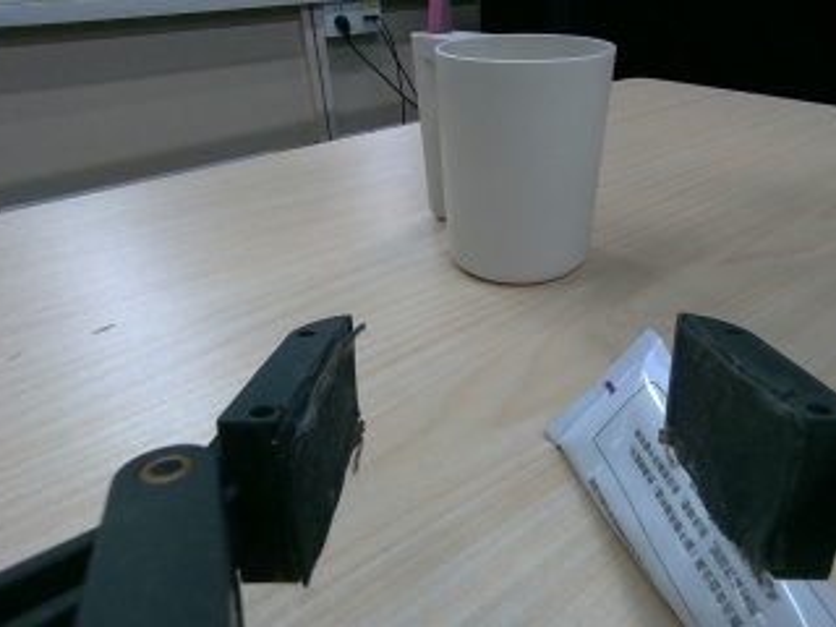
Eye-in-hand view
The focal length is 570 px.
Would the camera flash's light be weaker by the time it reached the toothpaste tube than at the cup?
No
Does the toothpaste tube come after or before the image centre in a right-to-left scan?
Before
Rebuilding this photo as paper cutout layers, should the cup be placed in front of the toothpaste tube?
No
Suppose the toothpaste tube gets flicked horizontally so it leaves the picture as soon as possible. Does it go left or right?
Right
